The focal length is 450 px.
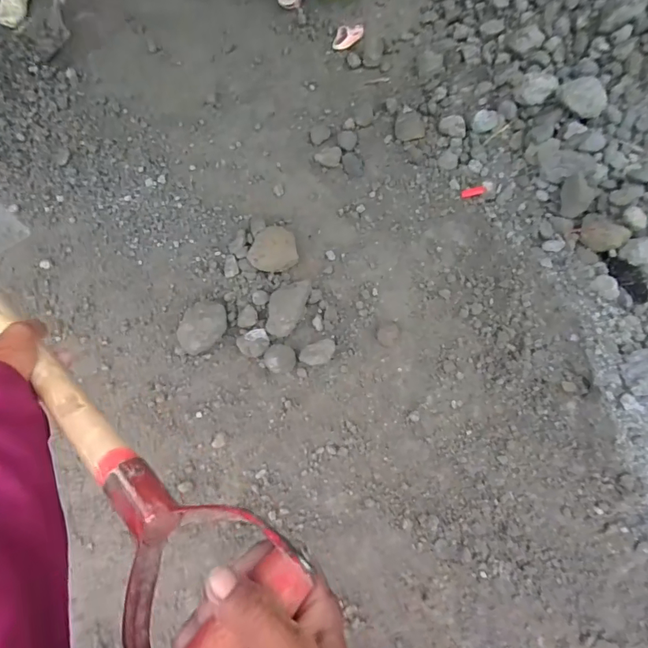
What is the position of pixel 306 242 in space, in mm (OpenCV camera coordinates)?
(-58, -278, 1542)

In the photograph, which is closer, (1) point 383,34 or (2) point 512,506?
(2) point 512,506

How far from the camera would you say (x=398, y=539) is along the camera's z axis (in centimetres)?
118.9

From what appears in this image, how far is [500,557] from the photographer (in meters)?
1.162

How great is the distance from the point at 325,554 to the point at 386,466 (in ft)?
0.907

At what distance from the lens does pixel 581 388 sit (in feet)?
4.077

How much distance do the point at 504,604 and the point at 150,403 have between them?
3.541ft

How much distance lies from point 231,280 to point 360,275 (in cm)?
42.0

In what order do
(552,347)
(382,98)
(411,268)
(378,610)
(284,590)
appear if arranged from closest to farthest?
(284,590), (378,610), (552,347), (411,268), (382,98)

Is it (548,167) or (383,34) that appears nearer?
(548,167)

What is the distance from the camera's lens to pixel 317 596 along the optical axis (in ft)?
0.924

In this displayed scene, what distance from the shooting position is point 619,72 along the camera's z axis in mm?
1430

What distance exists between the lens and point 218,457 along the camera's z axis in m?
1.240

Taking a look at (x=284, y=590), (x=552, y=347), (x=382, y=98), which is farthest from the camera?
(x=382, y=98)

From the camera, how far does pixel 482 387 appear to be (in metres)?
1.335

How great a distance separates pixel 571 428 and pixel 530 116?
101.1cm

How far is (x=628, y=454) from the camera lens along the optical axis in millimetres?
1186

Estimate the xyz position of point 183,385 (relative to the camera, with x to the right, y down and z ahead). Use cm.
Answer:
(-41.7, 18.2, 133.3)

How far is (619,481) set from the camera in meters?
1.177

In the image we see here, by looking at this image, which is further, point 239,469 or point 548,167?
point 548,167

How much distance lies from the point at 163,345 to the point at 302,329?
43.3 cm

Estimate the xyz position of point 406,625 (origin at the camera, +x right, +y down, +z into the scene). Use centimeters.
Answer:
(20.6, 75.3, 112.4)

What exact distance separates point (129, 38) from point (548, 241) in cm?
183.8
